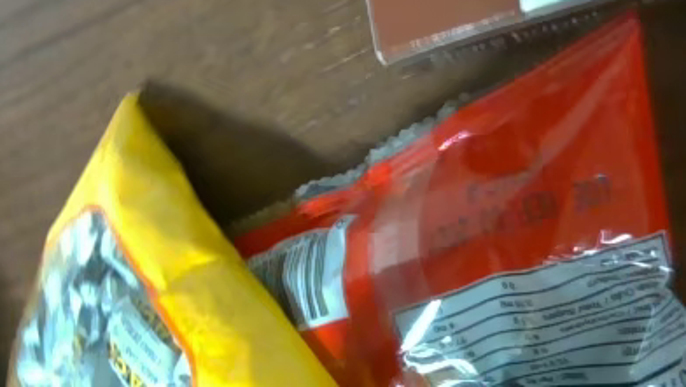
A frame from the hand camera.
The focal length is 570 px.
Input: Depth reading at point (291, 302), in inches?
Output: Its depth is about 4.4 inches.
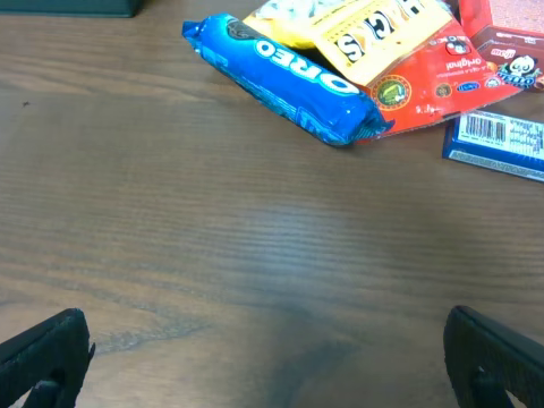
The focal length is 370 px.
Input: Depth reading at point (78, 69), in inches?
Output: Its depth is about 12.8 inches.
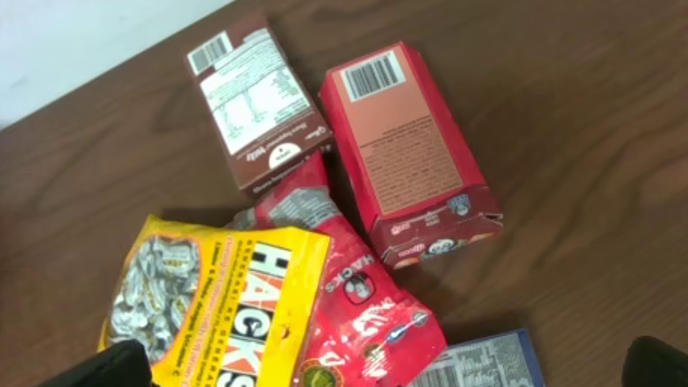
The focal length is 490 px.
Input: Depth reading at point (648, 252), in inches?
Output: Its depth is about 11.0 inches.
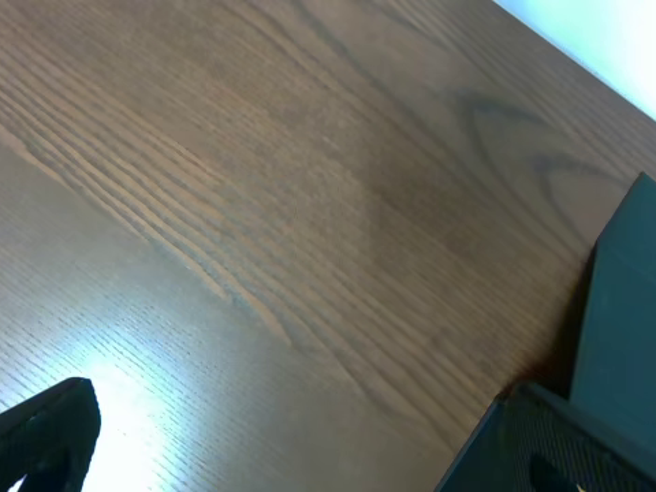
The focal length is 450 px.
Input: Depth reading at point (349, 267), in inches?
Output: Its depth is about 14.5 inches.
